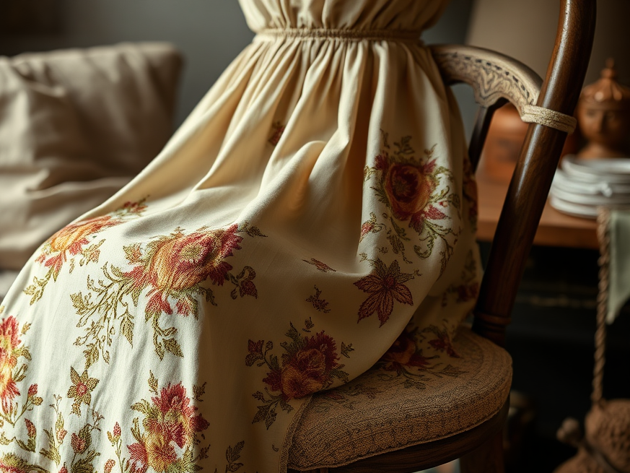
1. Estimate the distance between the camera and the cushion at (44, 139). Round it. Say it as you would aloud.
Seven feet.
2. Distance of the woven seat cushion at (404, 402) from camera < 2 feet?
No.
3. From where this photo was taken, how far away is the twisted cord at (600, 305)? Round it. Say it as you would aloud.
Seven feet.
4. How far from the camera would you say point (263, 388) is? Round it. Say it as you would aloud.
Five feet.
